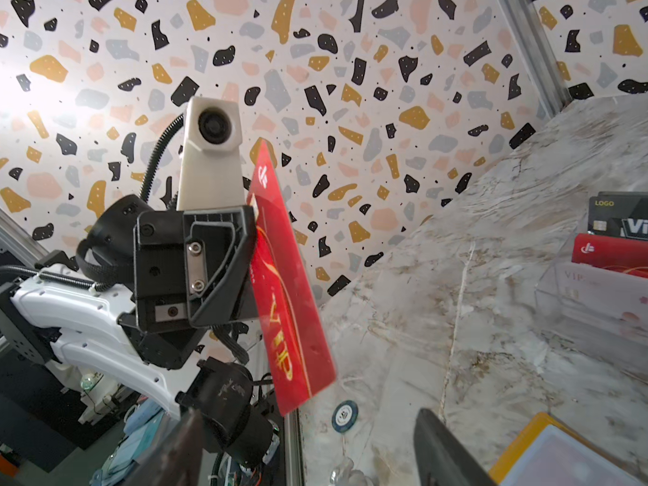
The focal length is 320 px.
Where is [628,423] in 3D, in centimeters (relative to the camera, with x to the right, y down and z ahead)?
(22.6, 12.6, 24.9)

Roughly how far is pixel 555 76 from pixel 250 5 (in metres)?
0.604

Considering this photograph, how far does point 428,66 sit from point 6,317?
0.763 metres

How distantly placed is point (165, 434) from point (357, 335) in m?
0.502

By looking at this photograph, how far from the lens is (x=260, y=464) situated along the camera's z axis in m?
0.424

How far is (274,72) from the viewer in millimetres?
619

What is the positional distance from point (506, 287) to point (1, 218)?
898 mm

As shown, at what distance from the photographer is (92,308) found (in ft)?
1.025

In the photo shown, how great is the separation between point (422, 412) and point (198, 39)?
69.2 centimetres

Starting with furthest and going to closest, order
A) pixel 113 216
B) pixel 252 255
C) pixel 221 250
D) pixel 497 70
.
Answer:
1. pixel 497 70
2. pixel 113 216
3. pixel 221 250
4. pixel 252 255

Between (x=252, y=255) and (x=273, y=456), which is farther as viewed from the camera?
(x=273, y=456)

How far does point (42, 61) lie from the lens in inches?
21.90

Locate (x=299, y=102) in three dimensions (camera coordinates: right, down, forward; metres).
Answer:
(-0.052, -0.266, 0.638)

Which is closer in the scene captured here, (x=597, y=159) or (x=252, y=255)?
(x=252, y=255)

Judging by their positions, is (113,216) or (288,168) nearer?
(113,216)

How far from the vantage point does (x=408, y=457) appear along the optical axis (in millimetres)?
327

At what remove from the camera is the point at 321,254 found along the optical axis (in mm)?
725

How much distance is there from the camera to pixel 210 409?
0.369 m

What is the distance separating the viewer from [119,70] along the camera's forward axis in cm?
58.1

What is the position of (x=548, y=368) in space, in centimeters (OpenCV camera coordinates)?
(21.0, 11.1, 30.9)

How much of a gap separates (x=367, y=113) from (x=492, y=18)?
0.285m

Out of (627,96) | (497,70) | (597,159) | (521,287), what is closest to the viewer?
(521,287)

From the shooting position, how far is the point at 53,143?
0.591m
